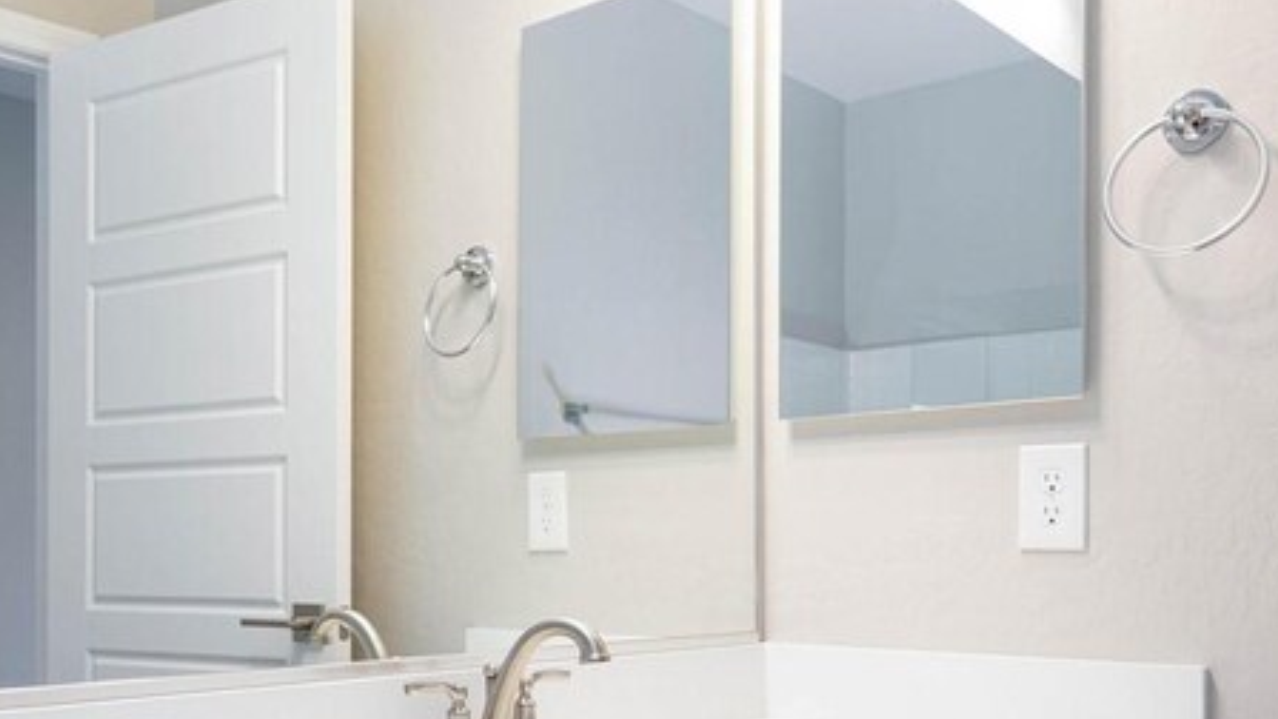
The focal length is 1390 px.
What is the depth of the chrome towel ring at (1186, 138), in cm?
144.7
